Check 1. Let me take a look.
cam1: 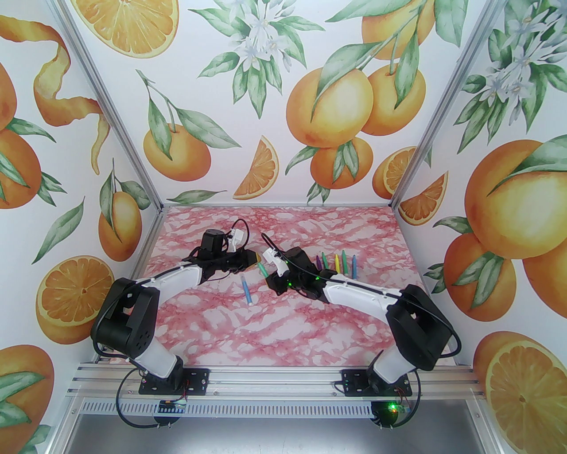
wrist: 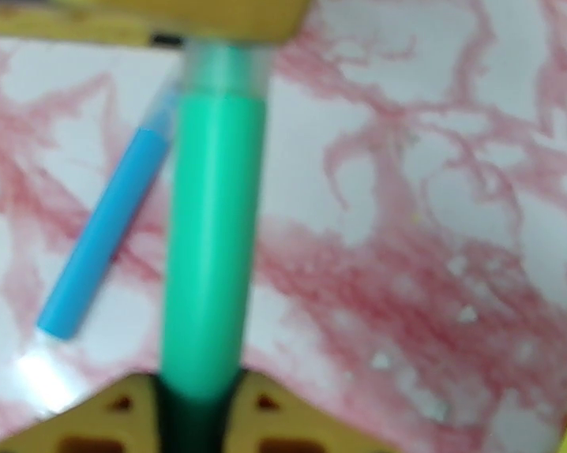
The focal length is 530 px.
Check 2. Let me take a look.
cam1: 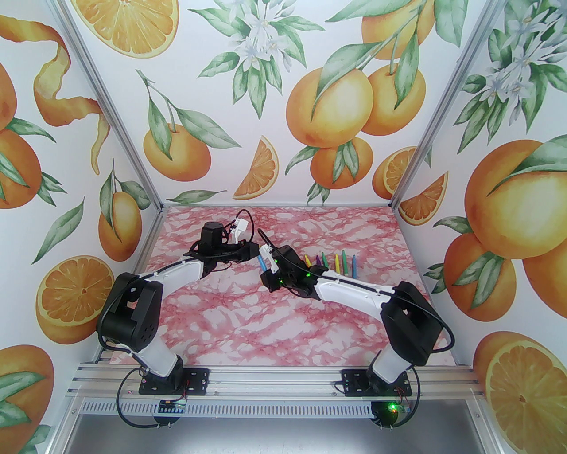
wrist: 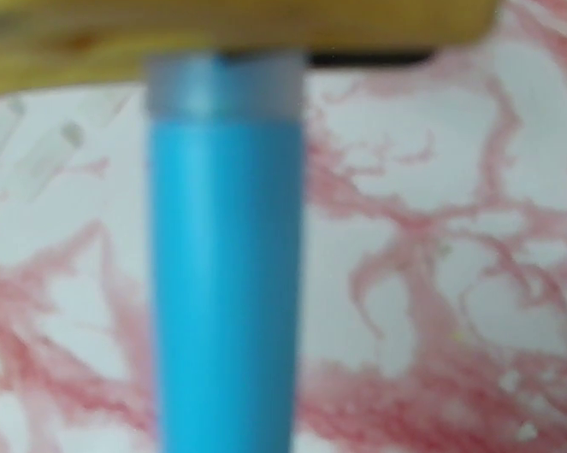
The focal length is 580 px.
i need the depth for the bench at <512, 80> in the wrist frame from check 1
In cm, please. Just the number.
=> 20.5
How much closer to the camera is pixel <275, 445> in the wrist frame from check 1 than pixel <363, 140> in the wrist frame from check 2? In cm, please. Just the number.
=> 14.8
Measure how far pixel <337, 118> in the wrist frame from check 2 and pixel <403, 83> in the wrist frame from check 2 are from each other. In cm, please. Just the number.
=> 3.2
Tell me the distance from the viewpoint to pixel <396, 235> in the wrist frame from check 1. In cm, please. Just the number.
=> 19.8
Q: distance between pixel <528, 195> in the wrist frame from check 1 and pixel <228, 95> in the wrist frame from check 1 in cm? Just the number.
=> 16.3
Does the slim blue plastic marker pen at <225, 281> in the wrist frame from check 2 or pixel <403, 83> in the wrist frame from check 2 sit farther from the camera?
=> pixel <403, 83> in the wrist frame from check 2
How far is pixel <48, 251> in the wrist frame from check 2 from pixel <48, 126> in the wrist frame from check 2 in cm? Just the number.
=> 6.4
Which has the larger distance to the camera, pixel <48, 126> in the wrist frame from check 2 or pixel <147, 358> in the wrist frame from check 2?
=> pixel <48, 126> in the wrist frame from check 2
